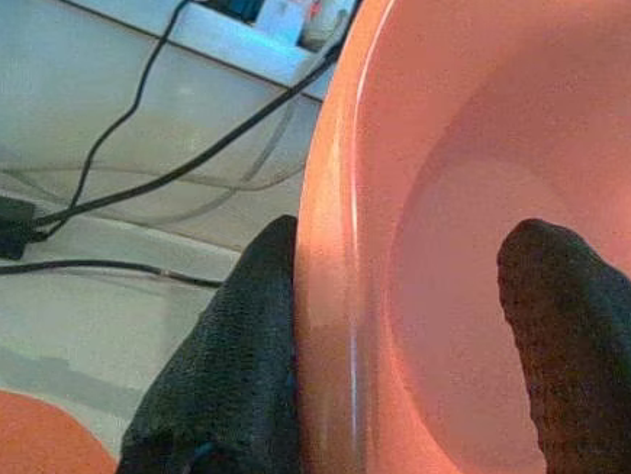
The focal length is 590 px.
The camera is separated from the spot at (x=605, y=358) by 6.6cm.
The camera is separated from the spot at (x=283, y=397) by 6.6cm.
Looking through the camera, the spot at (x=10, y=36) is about 46.5cm away.
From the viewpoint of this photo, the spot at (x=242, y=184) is 54.1cm away.
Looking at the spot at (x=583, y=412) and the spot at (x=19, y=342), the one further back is the spot at (x=19, y=342).
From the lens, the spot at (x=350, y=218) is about 7.0cm away.
